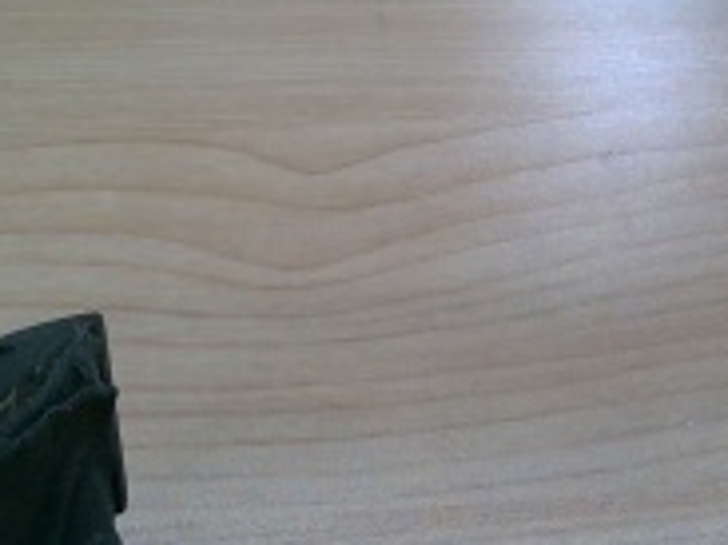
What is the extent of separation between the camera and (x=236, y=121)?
18.6 centimetres

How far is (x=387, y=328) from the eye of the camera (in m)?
0.15

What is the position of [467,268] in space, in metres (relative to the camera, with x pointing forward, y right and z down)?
(0.156, 0.019, -0.001)

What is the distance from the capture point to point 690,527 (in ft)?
0.39

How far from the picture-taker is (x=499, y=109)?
0.18 metres

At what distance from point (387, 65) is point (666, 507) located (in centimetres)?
11.7

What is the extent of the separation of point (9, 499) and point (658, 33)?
17.9 centimetres

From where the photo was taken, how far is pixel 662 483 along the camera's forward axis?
125 millimetres

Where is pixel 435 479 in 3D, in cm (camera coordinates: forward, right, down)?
(12.8, 1.1, 3.1)

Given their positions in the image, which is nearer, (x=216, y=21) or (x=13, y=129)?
(x=13, y=129)

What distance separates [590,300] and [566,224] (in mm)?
19

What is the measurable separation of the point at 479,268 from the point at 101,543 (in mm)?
87

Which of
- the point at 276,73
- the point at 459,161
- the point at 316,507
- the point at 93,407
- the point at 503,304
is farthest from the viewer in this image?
the point at 276,73

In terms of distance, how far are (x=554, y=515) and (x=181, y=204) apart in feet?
0.30

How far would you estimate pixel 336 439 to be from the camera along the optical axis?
134 millimetres

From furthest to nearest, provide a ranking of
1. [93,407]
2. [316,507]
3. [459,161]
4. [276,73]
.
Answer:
[276,73] → [459,161] → [316,507] → [93,407]

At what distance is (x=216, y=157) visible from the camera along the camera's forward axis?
17.9 centimetres

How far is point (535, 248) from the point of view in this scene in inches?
6.23

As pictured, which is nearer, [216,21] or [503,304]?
[503,304]

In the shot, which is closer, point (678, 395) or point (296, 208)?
point (678, 395)

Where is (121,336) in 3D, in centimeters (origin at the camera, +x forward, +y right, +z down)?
(15.0, -4.0, 1.1)

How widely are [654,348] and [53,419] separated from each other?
0.10 m

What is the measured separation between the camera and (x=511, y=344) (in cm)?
14.4
